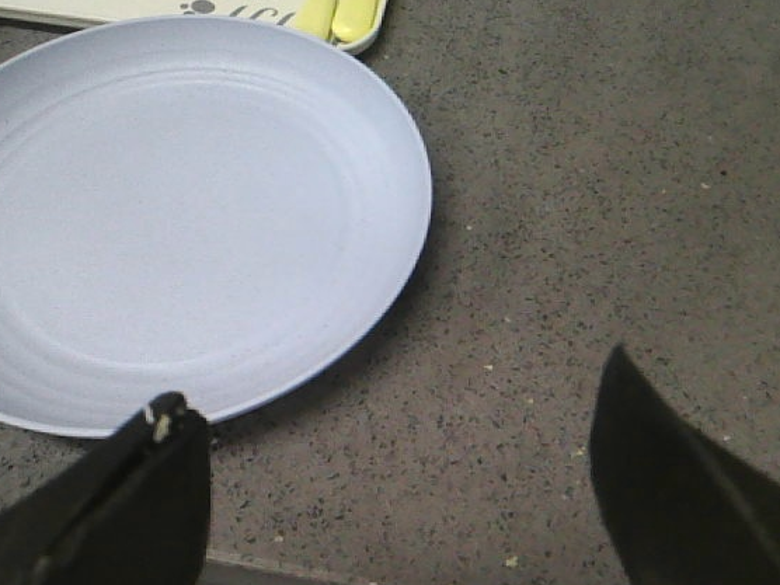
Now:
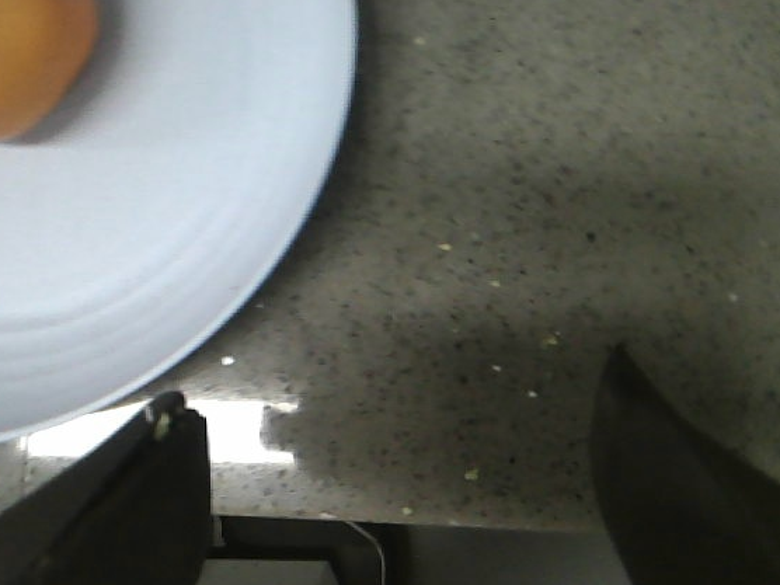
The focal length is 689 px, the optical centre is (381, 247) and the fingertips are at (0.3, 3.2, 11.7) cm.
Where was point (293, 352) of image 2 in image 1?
[359, 435]
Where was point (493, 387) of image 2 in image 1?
[530, 487]
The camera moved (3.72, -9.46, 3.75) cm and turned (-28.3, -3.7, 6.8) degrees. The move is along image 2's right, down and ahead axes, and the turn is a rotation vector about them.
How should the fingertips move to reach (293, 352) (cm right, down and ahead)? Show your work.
Match in image 1: (359, 435)
Lens distortion: small
Corrected for the turn = (359, 435) rotated by (28.3, 3.7, -6.8) degrees = (406, 87)
Disparity in y = 87 - 352 = -265 px
Pixels from centre = 87 - 247 = -160 px
Depth = (focal length * move down - pixels from centre * move ahead) / disparity = (689 * (-9.46) - (-160) * 3.75) / (-265) = (-6517.94 - (-600)) / (-265) = -5917.94 / (-265) = 22.3 cm
Right of the camera = (x - centre x) * depth / focal length = (293 - 381) * 22.3 / 689 = -2.8 cm
Down from the camera = (y - centre y) * depth / focal length = (352 - 247) * 22.3 / 689 = 3.4 cm
From the fingertips = (right, down, depth) - fingertips = (-2.8, 3.4, 22.3) - (0.3, 3.2, 11.7) = (-3.1, 0.2, 10.6) cm
Would the fingertips close on that exact spot? no
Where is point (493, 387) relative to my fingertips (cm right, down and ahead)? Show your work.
Match in image 1: (530, 487)
Lens distortion: small
Corrected for the turn = (530, 487) rotated by (28.3, 3.7, -6.8) degrees = (578, 117)
Disparity in y = 117 - 387 = -270 px
Pixels from centre = 117 - 247 = -130 px
Depth = (focal length * move down - pixels from centre * move ahead) / disparity = (689 * (-9.46) - (-130) * 3.75) / (-270) = (-6517.94 - (-487.5)) / (-270) = -6030.44 / (-270) = 22.3 cm
Right of the camera = (x - centre x) * depth / focal length = (493 - 381) * 22.3 / 689 = 3.6 cm
Down from the camera = (y - centre y) * depth / focal length = (387 - 247) * 22.3 / 689 = 4.5 cm
From the fingertips = (right, down, depth) - fingertips = (3.6, 4.5, 22.3) - (0.3, 3.2, 11.7) = (3.3, 1.3, 10.6) cm
Would the fingertips close on that exact spot? no
